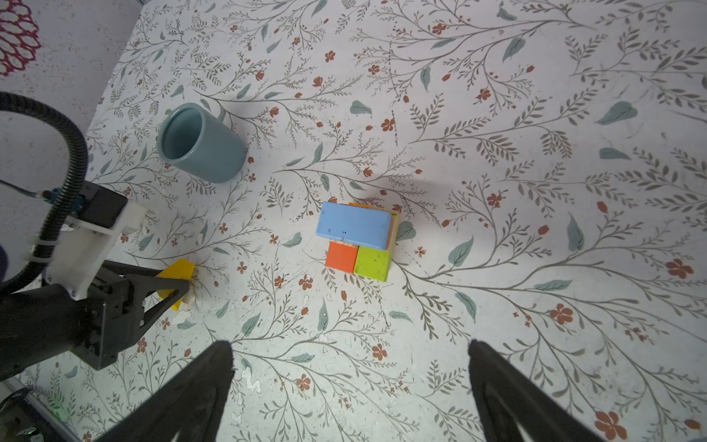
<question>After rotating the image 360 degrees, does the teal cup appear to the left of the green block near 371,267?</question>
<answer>yes</answer>
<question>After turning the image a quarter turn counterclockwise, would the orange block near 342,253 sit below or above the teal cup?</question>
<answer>above</answer>
